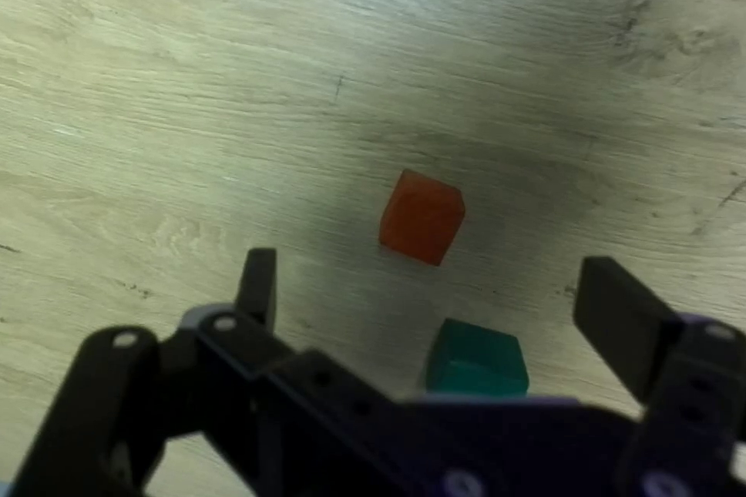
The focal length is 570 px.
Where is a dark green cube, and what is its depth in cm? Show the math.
Location: (479, 360)
Edges: (429, 353), (526, 366)
Size in the image = sqrt((526 - 429)^2 + (366 - 353)^2) = 98 px
True size ≈ 6.4 cm
Distance = focal length * true size / size in the image = 570 * 6.4 / 98 = 37.2 cm
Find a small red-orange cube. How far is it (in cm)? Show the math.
Location: (422, 218)
Edges: (407, 256), (437, 180)
Size in the image = sqrt((437 - 407)^2 + (256 - 180)^2) = 82 px
True size ≈ 5.0 cm
Distance = focal length * true size / size in the image = 570 * 5.0 / 82 = 34.8 cm
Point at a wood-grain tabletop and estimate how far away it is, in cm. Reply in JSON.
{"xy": [66, 119], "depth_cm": 38.4}
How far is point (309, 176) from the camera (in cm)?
37.0
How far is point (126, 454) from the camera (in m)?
0.086
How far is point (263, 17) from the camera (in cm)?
33.7
